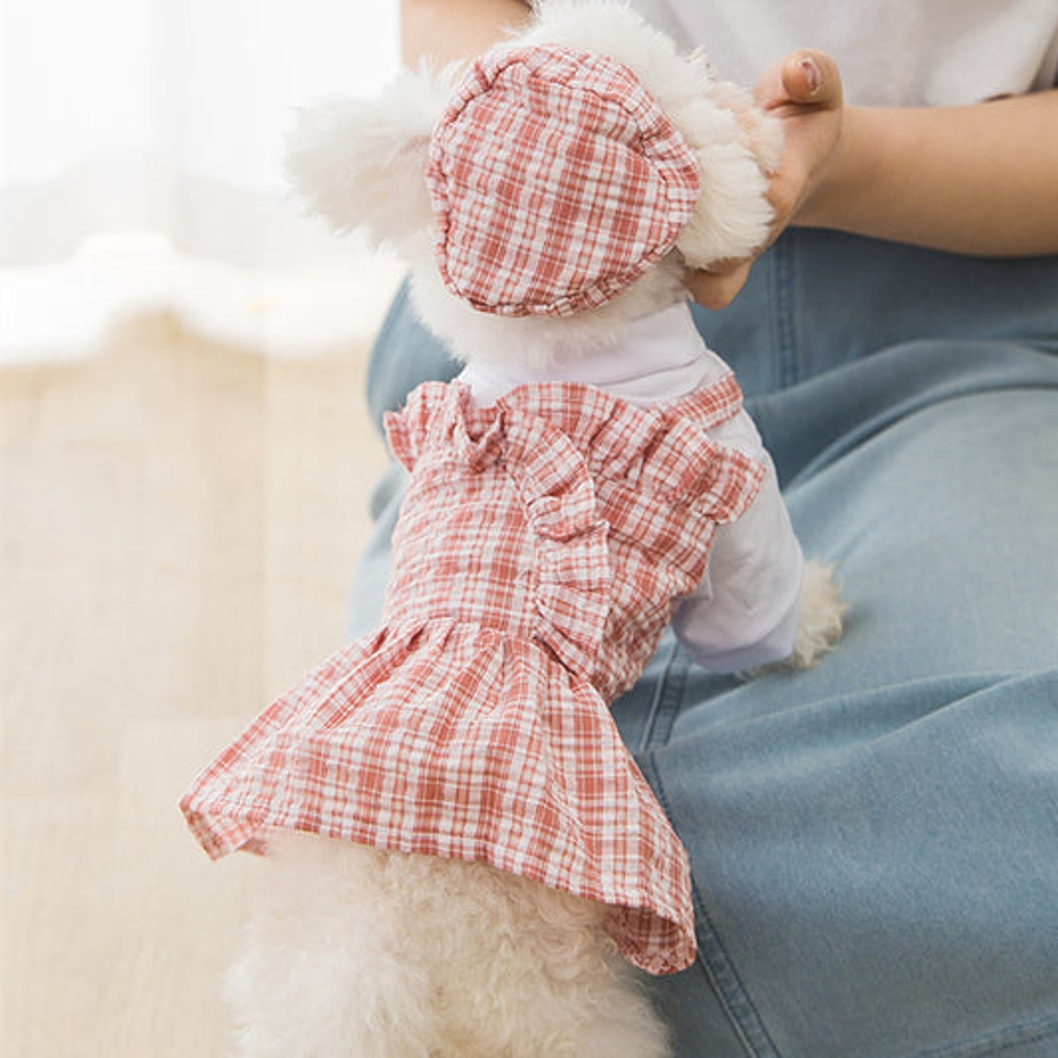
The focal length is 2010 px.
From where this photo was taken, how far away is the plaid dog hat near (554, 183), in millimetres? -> Around 815mm.
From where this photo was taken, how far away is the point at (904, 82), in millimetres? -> Around 1054mm.
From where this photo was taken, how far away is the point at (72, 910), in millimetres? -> Around 1136mm.
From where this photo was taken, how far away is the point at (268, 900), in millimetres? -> Around 771mm.
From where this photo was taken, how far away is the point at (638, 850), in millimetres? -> Around 771mm.
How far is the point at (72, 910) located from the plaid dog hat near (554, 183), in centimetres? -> Around 55.1cm.
